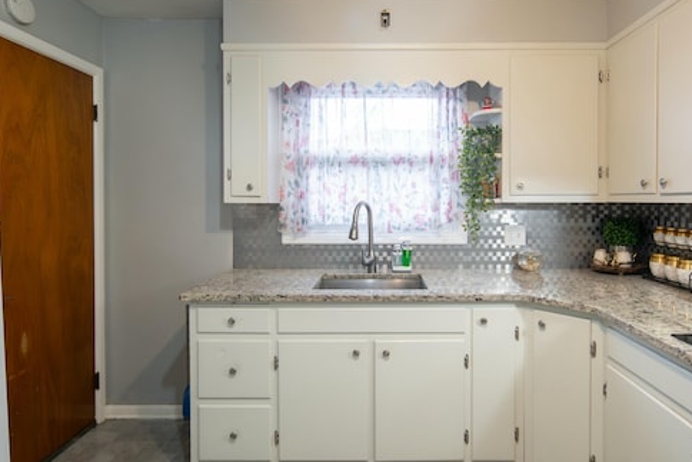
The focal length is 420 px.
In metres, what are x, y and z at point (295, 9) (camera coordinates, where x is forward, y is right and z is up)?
(2.26, -0.27, 1.19)

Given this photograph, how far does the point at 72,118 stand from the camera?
2.42 meters

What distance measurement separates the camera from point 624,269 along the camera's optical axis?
2213mm

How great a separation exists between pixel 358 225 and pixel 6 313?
1702 mm

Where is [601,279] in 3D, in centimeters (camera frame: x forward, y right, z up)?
(214, 133, -25)

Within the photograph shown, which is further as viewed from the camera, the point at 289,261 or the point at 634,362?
the point at 289,261

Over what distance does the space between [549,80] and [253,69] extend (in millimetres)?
1589

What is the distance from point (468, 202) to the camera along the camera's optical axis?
94.8 inches

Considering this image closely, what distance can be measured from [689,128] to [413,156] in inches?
52.4

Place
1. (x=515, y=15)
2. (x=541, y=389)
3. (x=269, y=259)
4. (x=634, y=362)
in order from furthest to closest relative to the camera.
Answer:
(x=269, y=259), (x=515, y=15), (x=541, y=389), (x=634, y=362)

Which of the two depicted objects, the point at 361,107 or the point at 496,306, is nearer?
the point at 496,306

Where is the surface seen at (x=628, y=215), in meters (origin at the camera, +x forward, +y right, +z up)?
(2.40, 1.67, 0.09)

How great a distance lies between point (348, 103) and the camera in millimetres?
2533

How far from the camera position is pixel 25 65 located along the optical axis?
83.1 inches

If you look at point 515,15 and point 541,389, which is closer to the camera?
point 541,389

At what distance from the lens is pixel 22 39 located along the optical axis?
6.82 feet

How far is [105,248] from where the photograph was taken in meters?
2.70

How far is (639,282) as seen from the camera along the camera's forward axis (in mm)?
2041

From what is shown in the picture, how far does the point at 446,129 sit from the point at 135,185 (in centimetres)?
194

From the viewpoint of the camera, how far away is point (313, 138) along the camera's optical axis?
256cm

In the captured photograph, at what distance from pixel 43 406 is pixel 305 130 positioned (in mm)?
1994

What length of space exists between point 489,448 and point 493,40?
204 centimetres

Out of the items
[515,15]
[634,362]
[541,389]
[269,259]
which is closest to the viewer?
[634,362]
